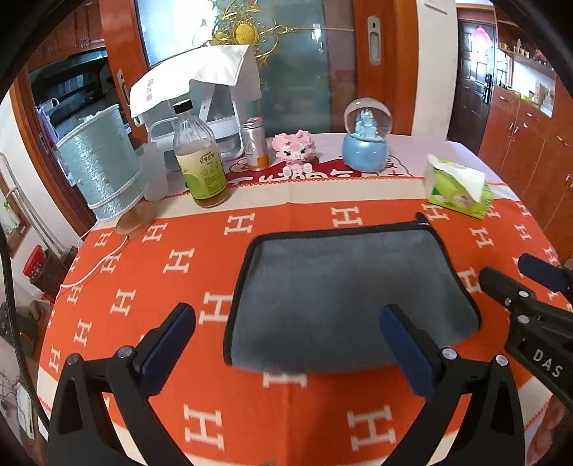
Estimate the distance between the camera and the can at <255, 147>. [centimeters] 43.0
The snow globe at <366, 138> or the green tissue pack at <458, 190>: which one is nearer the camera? green tissue pack
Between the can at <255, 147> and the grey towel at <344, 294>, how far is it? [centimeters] 34.5
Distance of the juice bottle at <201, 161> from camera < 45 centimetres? Yes
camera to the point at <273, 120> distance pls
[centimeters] 63.3
